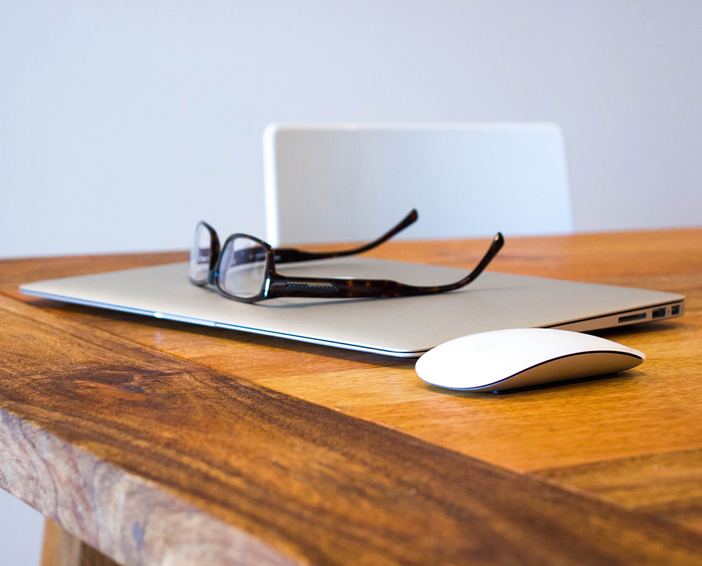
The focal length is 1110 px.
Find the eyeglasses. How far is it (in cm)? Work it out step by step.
Location: (265, 281)
Edges: (192, 264), (480, 273)
Size in pixels = sqrt((480 - 192)^2 + (273 - 264)^2) = 288 px
Actual size: about 16.4 cm
Depth = focal length * actual size / size in pixels = 1110 * 16.4 / 288 = 63.2 cm
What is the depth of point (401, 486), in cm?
40.1
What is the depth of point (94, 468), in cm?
42.0
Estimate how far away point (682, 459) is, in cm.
41.9
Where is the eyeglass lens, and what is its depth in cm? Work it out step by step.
Location: (243, 267)
Edges: (241, 297), (244, 238)
Size in pixels = sqrt((244 - 241)^2 + (297 - 238)^2) = 59 px
Actual size: about 3.4 cm
Depth = focal length * actual size / size in pixels = 1110 * 3.4 / 59 = 64.0 cm
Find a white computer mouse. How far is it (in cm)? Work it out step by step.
Location: (522, 360)
Edges: (415, 366), (644, 354)
Size in pixels = sqrt((644 - 415)^2 + (366 - 354)^2) = 229 px
Actual size: about 10.0 cm
Depth = focal length * actual size / size in pixels = 1110 * 10.0 / 229 = 48.5 cm
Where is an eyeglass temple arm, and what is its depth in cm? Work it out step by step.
Location: (372, 284)
Edges: (269, 295), (497, 253)
Size in pixels = sqrt((497 - 269)^2 + (295 - 253)^2) = 232 px
Actual size: about 12.6 cm
Depth = focal length * actual size / size in pixels = 1110 * 12.6 / 232 = 60.3 cm
